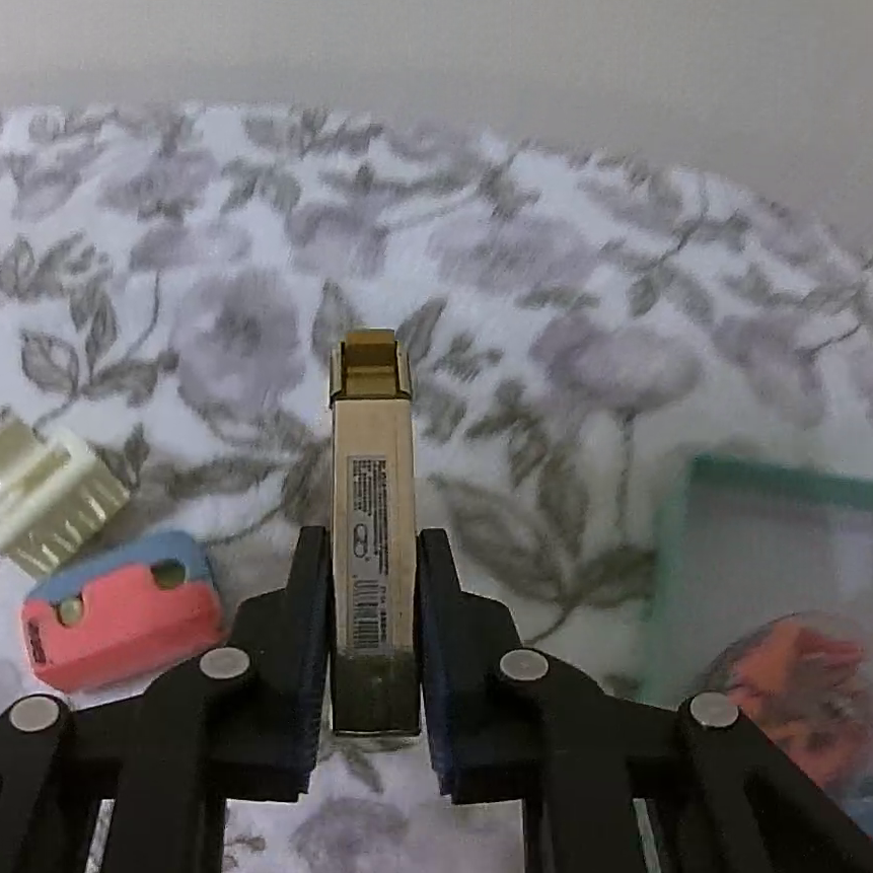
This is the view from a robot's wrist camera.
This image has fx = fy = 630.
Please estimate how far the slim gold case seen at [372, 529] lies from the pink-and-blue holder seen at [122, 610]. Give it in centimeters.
11.2

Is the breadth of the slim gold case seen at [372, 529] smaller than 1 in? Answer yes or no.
yes

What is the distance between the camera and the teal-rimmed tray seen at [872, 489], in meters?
0.163

